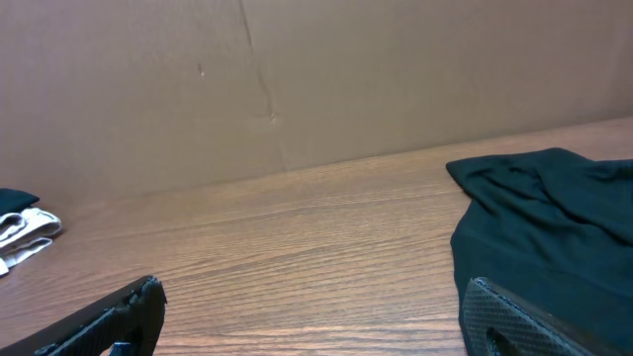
Q: distance left right from fingers to the dark fabric at [541, 238]?
A: Right: 9.4 in.
